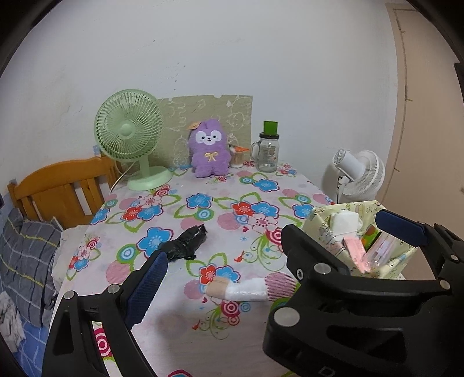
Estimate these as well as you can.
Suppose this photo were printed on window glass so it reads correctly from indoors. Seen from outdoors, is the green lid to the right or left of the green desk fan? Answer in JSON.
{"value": "left"}

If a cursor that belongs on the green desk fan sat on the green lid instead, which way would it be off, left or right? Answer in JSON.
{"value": "right"}

